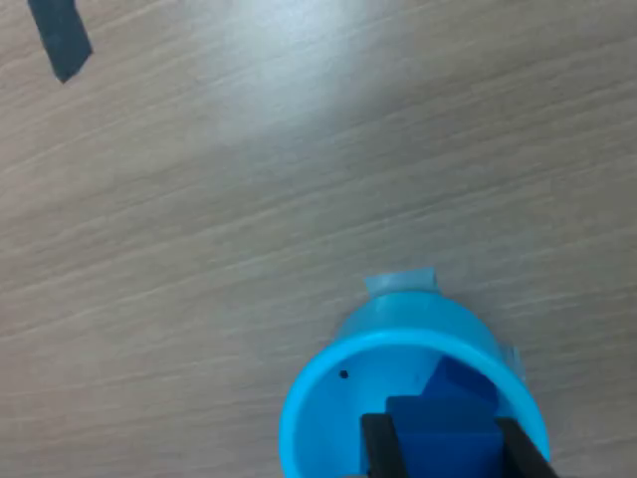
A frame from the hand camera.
Taking 10 centimeters as the threshold, is the point at (599, 16) beyond it from the camera? Reply YES or NO.
=> YES.
What distance is there between the point at (508, 117) and the point at (599, 16) (centimeters)? Number only.
=> 5.2
What distance separates the point at (153, 331) from the camera (centimeters)? Number only.
=> 32.1
Does the point at (95, 409) lie farther from the camera than the point at (341, 442)? Reply YES or NO.
=> YES.
Could you estimate how far the point at (508, 117) is from the camera (centimeters)? Number only.
=> 26.4
the point at (530, 18) or the point at (294, 341) nearer to camera
=> point at (530, 18)
How far is the point at (294, 341) located from the point at (95, 409) (centimeters)? Number only.
=> 12.3
